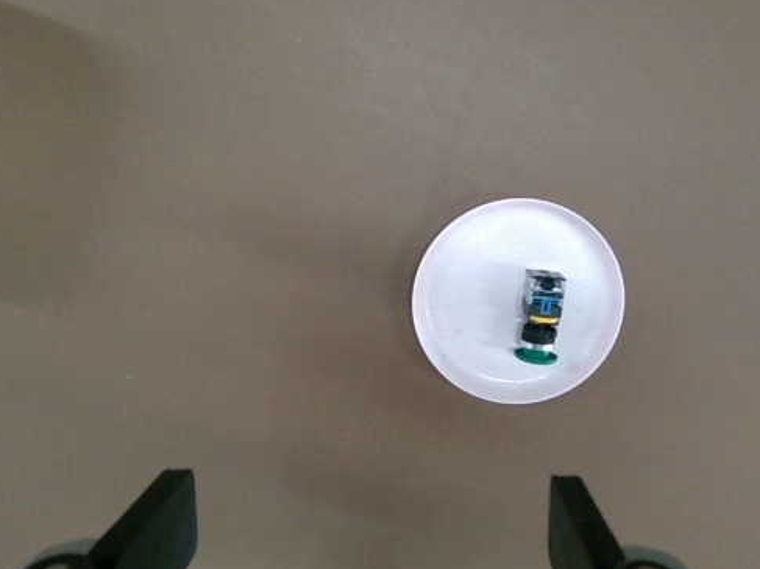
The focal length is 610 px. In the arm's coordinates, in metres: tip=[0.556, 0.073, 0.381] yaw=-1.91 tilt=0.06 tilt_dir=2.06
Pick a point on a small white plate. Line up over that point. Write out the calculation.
Small white plate: pixel (470, 273)
Where the gripper would land: (417, 269)
Gap right in the image ≈ 0.048 m
Gap up in the image ≈ -0.004 m
Image right, in the arm's axes = (cos(yaw), sin(yaw)) = (cos(-1.91), sin(-1.91)) = (-0.333, -0.943)
Image up, in the arm's axes = (-sin(yaw), cos(yaw)) = (0.943, -0.333)
Move = gap right × image right + gap up × image up = 0.048 × (-0.333, -0.943) + (-0.004) × (0.943, -0.333) = (-0.020, -0.044) m
New position = tip + move = (0.556, 0.073) + (-0.020, -0.044) = (0.536, 0.029) m
Length of the move = √((-0.020)² + (-0.044)²) = 0.048 m
Lined up before the move (within 0.02 m)? 0.048 ≥ 0.02, so no
